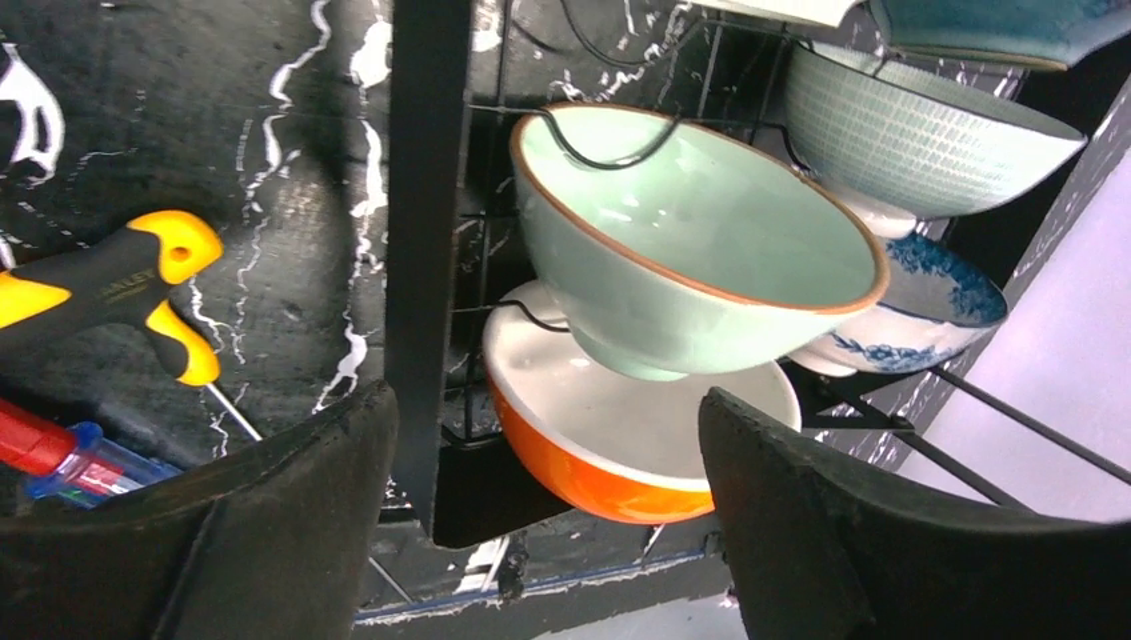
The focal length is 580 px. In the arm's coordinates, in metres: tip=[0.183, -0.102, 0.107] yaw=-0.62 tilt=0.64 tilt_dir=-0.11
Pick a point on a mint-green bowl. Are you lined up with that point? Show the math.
Mint-green bowl: pixel (704, 259)
Going straight down, the gripper lands at: (411, 255)
Gap right in the picture ≈ 0.083 m
Gap up in the picture ≈ 0.005 m
Picture right, in the arm's axes = (cos(yaw), sin(yaw)) = (cos(-0.62), sin(-0.62)) = (0.814, -0.581)
Picture up, in the arm's axes = (-sin(yaw), cos(yaw)) = (0.581, 0.814)
Move = gap right × picture right + gap up × picture up = 0.083 × (0.814, -0.581) + 0.005 × (0.581, 0.814) = (0.070, -0.044) m
Goal = tip + move = (0.183, -0.102) + (0.070, -0.044) = (0.253, -0.146) m
Length of the move = √(0.070² + (-0.044)²) = 0.083 m
Lined up (within 0.02 m)? 0.083 ≥ 0.02, so no
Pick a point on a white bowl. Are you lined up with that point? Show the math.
White bowl: pixel (908, 139)
Going straight down, the gripper lands at: (411, 255)
Gap right in the picture ≈ 0.153 m
Gap up in the picture ≈ 0.043 m
Picture right, in the arm's axes = (cos(yaw), sin(yaw)) = (cos(-0.62), sin(-0.62)) = (0.814, -0.581)
Picture up, in the arm's axes = (-sin(yaw), cos(yaw)) = (0.581, 0.814)
Move = gap right × picture right + gap up × picture up = 0.153 × (0.814, -0.581) + 0.043 × (0.581, 0.814) = (0.150, -0.054) m
Goal = tip + move = (0.183, -0.102) + (0.150, -0.054) = (0.333, -0.156) m
Length of the move = √(0.150² + (-0.054)²) = 0.159 m
Lined up (within 0.02 m)? 0.159 ≥ 0.02, so no
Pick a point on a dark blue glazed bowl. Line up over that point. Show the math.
Dark blue glazed bowl: pixel (1034, 34)
Going straight down, the gripper lands at: (411, 255)
Gap right in the picture ≈ 0.179 m
Gap up in the picture ≈ 0.076 m
Picture right, in the arm's axes = (cos(yaw), sin(yaw)) = (cos(-0.62), sin(-0.62)) = (0.814, -0.581)
Picture up, in the arm's axes = (-sin(yaw), cos(yaw)) = (0.581, 0.814)
Move = gap right × picture right + gap up × picture up = 0.179 × (0.814, -0.581) + 0.076 × (0.581, 0.814) = (0.190, -0.042) m
Goal = tip + move = (0.183, -0.102) + (0.190, -0.042) = (0.373, -0.144) m
Length of the move = √(0.190² + (-0.042)²) = 0.195 m
Lined up before the move (within 0.02 m)? 0.195 ≥ 0.02, so no
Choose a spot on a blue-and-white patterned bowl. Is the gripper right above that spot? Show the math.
Blue-and-white patterned bowl: pixel (936, 327)
Going straight down, the gripper lands at: (411, 255)
Gap right in the picture ≈ 0.159 m
Gap up in the picture ≈ -0.021 m
Picture right, in the arm's axes = (cos(yaw), sin(yaw)) = (cos(-0.62), sin(-0.62)) = (0.814, -0.581)
Picture up, in the arm's axes = (-sin(yaw), cos(yaw)) = (0.581, 0.814)
Move = gap right × picture right + gap up × picture up = 0.159 × (0.814, -0.581) + (-0.021) × (0.581, 0.814) = (0.117, -0.109) m
Goal = tip + move = (0.183, -0.102) + (0.117, -0.109) = (0.300, -0.211) m
Length of the move = √(0.117² + (-0.109)²) = 0.160 m
Lined up (within 0.02 m)? 0.160 ≥ 0.02, so no
